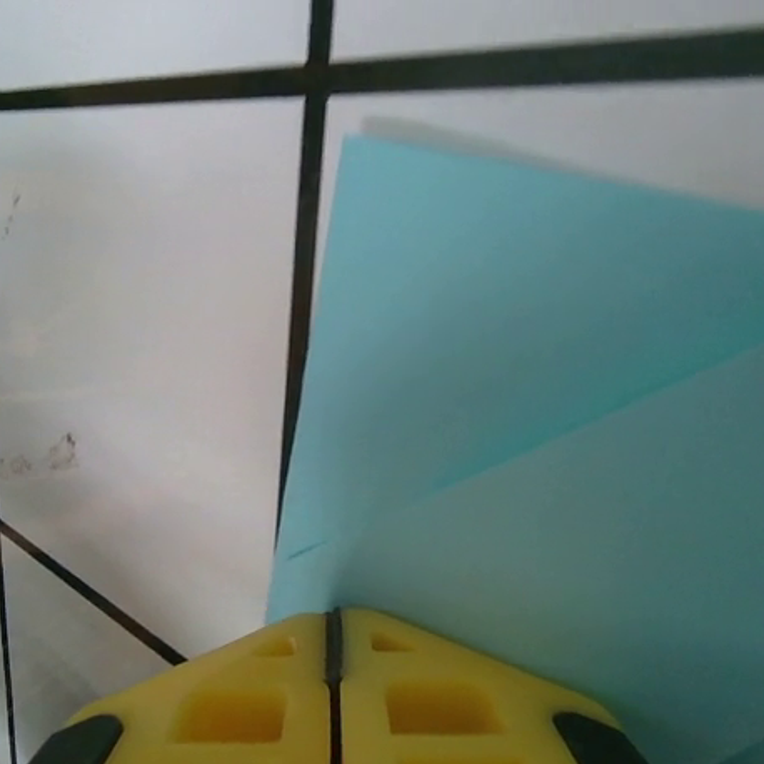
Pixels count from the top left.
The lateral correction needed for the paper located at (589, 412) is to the right.
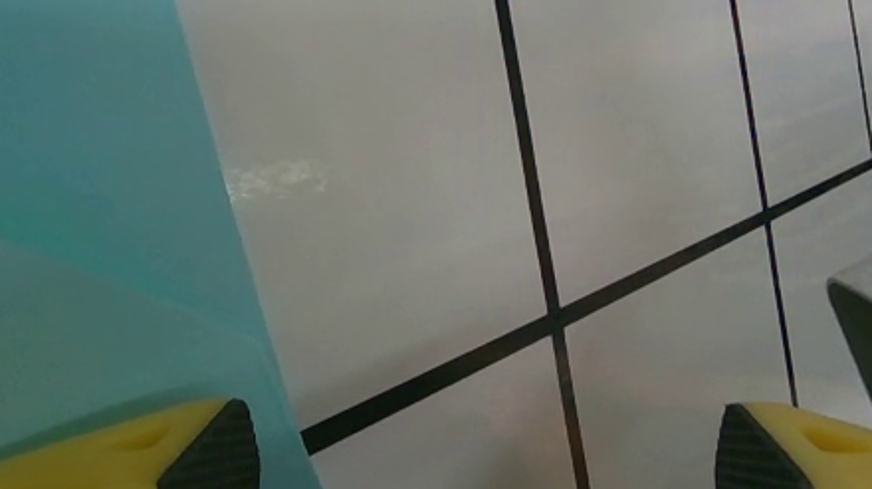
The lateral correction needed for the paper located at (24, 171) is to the left.
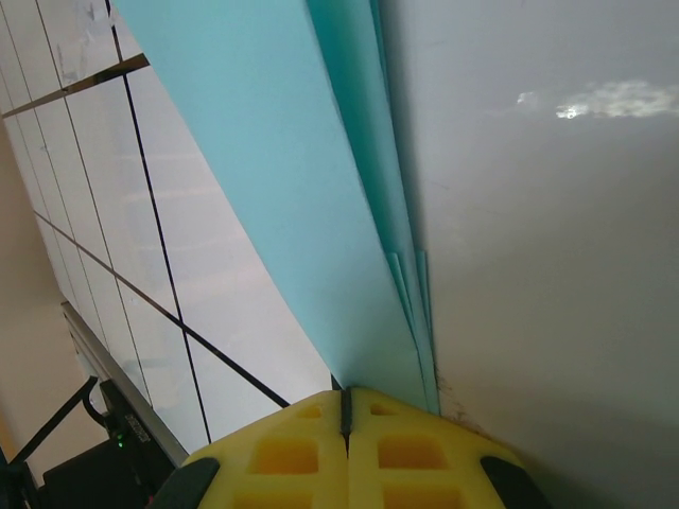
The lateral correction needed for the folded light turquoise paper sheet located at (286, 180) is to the left.
